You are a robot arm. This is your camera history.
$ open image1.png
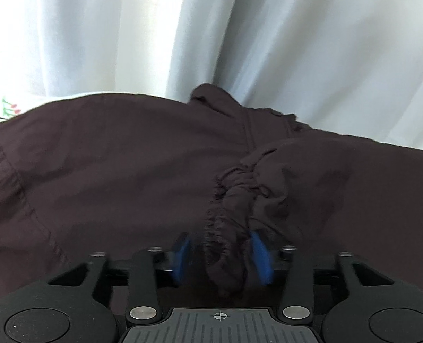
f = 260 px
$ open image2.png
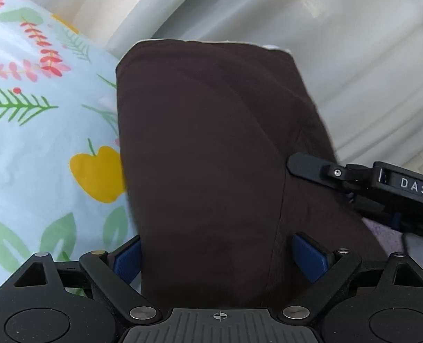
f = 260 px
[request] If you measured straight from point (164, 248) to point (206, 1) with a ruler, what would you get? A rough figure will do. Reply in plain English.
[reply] Point (164, 248) and point (206, 1) are 43 centimeters apart.
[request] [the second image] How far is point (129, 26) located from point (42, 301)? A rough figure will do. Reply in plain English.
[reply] The segment joining point (129, 26) and point (42, 301) has a length of 46 centimeters.
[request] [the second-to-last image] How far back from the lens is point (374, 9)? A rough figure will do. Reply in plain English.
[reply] Point (374, 9) is at a depth of 27 centimeters.
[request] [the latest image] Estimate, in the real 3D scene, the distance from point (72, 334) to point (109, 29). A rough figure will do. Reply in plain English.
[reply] From point (72, 334) to point (109, 29) it is 48 centimeters.
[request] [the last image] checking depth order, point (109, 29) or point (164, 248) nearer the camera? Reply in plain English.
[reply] Between point (109, 29) and point (164, 248), the lens is nearest to point (164, 248).
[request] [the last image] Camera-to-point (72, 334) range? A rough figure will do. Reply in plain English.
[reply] The estimated depth of point (72, 334) from the camera is 5 centimeters.
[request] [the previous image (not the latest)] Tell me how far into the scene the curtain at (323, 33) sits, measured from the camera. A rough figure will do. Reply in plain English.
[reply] From where the picture was taken, the curtain at (323, 33) is about 31 centimeters away.
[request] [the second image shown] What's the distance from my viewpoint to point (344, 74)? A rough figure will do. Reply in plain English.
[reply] The distance between the lens and point (344, 74) is 49 centimeters.
